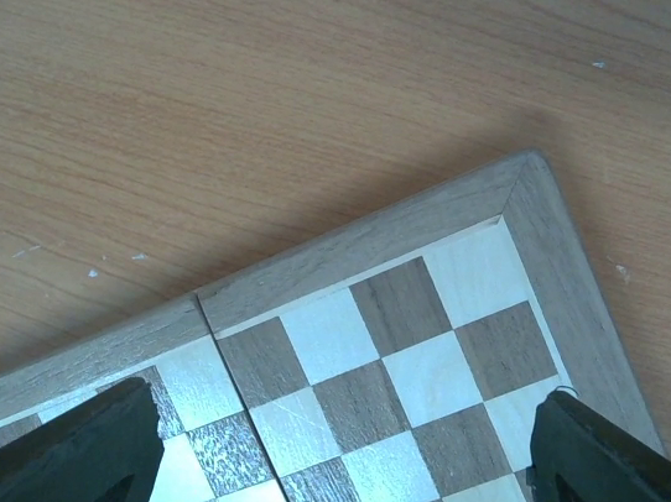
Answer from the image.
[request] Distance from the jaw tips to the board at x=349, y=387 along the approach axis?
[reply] about 75 mm
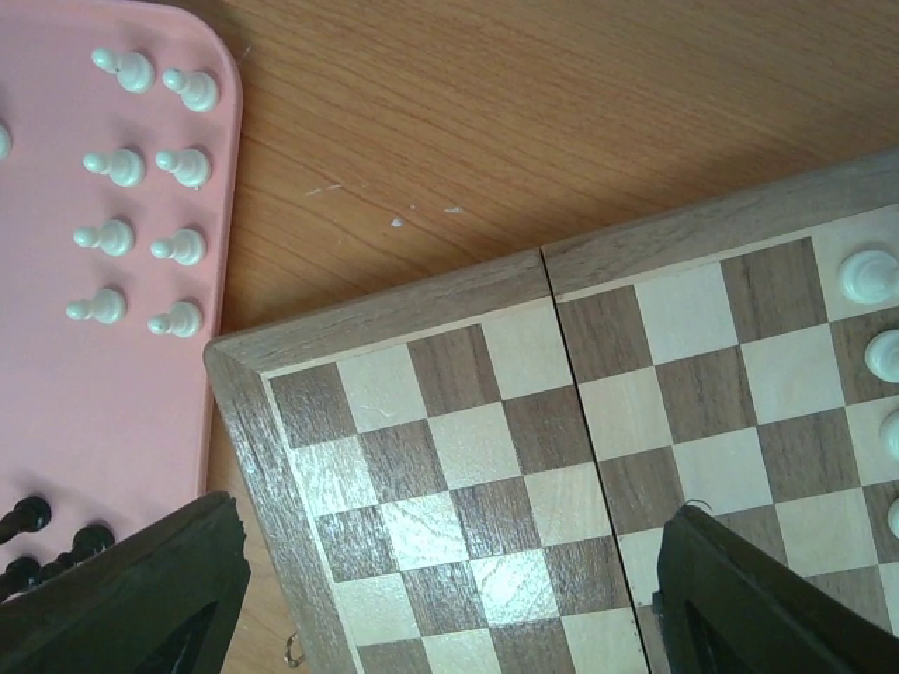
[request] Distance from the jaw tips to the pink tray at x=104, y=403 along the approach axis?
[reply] about 148 mm
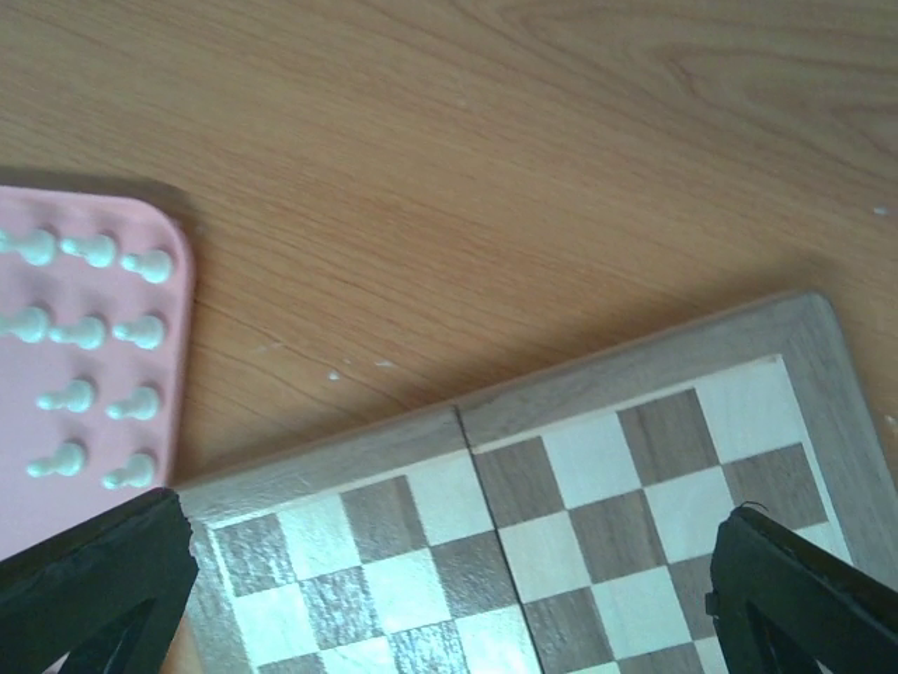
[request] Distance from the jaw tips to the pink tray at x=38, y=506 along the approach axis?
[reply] about 134 mm
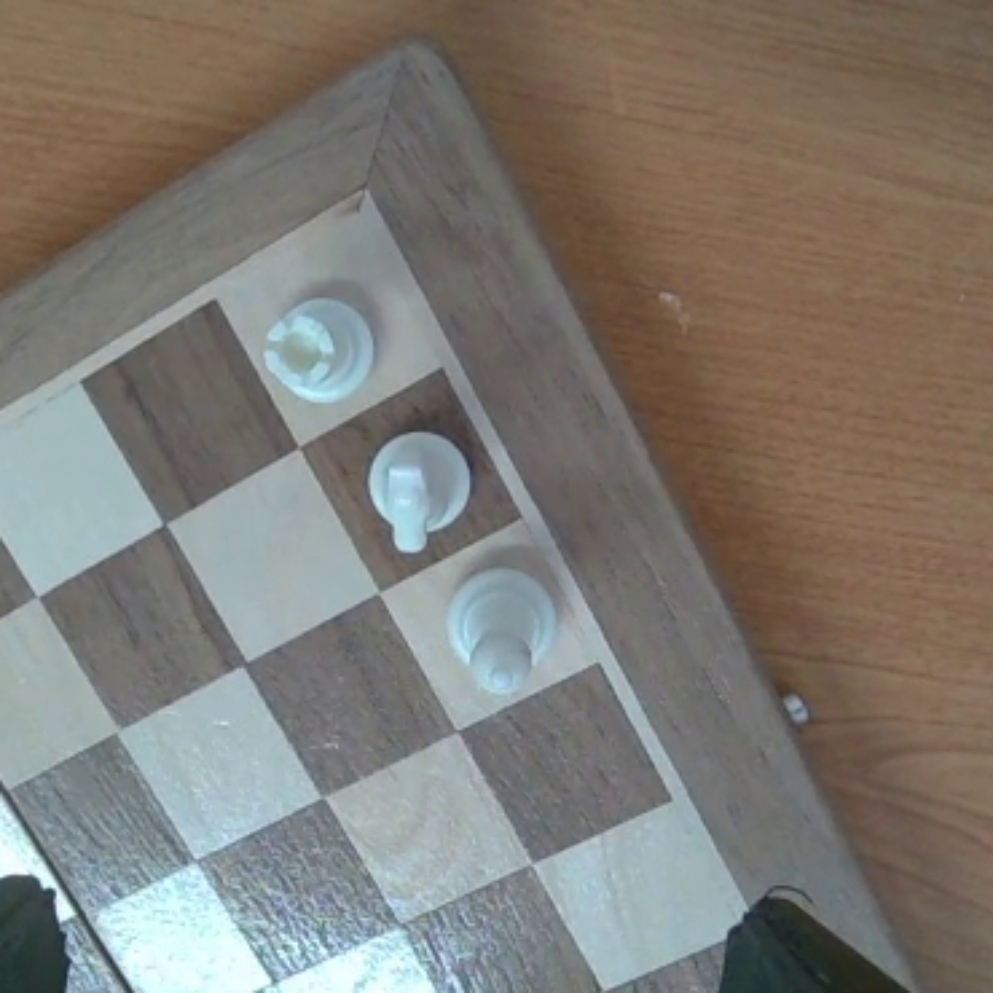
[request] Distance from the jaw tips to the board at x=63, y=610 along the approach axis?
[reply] about 109 mm
